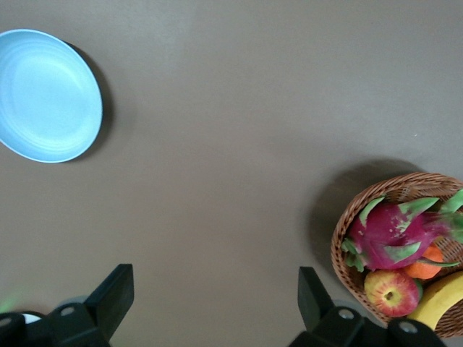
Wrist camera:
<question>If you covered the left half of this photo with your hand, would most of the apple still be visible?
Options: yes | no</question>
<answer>yes</answer>
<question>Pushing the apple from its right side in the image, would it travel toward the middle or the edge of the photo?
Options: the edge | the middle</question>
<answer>the middle</answer>
